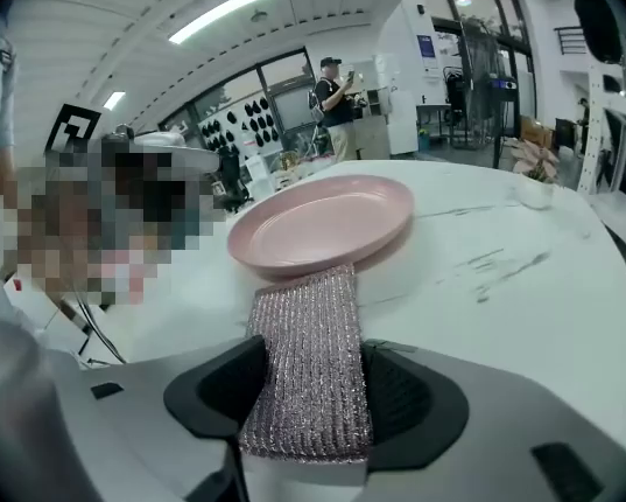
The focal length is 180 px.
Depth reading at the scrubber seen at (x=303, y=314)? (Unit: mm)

Roughly 126 mm

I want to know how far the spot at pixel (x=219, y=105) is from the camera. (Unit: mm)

Roughly 2749 mm

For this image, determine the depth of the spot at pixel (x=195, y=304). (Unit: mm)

Roughly 184 mm

